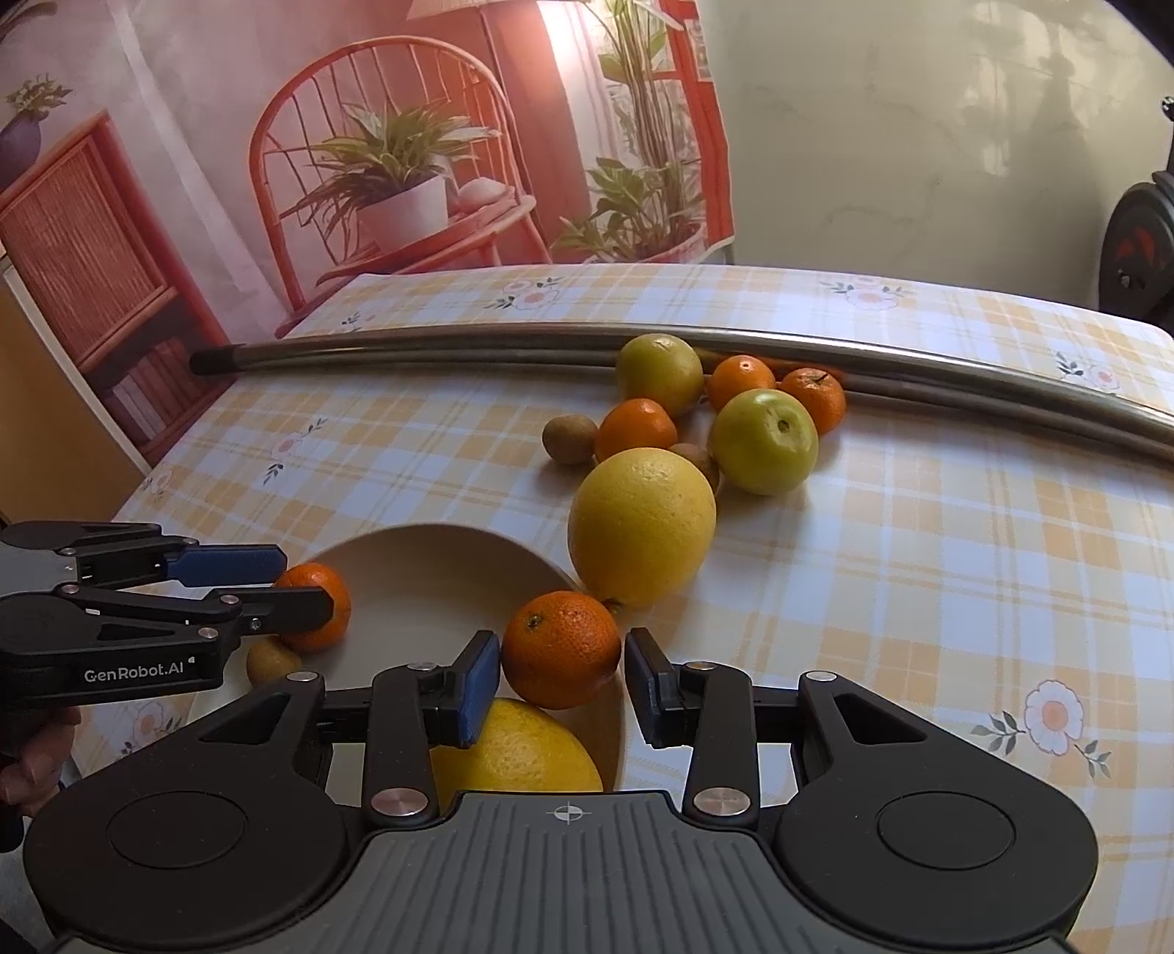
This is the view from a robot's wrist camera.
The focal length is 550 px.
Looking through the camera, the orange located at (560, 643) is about 136 mm away.
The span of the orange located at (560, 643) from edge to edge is 30 mm.
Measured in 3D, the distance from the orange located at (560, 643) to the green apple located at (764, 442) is 129 mm.
